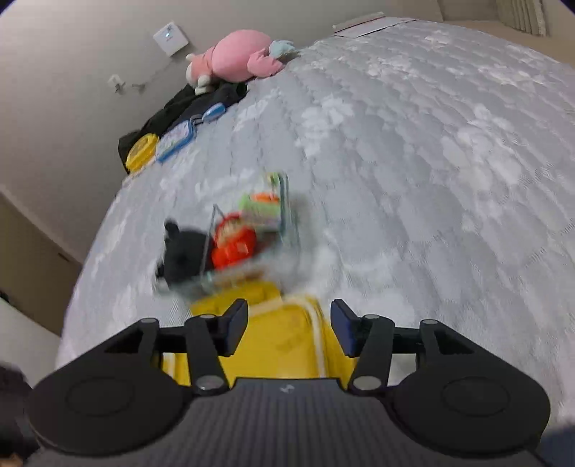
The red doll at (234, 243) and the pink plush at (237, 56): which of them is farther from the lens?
Of the pair the red doll at (234, 243) and the pink plush at (237, 56), the one farther out is the pink plush.
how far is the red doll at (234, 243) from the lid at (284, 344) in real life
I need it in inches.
The 3D distance between the lid at (284, 344) and the red doll at (234, 243) comes to 4.9 inches.
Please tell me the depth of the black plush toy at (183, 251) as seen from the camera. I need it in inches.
Relative to the camera, the black plush toy at (183, 251) sits at a depth of 11.8 inches.
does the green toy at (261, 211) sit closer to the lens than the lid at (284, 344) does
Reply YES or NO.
NO
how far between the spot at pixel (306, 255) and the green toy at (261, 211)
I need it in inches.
The 3D distance between the spot at pixel (306, 255) and the green toy at (261, 211) comes to 2.8 inches.
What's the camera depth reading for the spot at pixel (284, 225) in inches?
In this image, the depth of the spot at pixel (284, 225) is roughly 10.3 inches.
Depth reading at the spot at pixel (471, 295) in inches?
The distance between the lens and the spot at pixel (471, 295) is 7.2 inches.
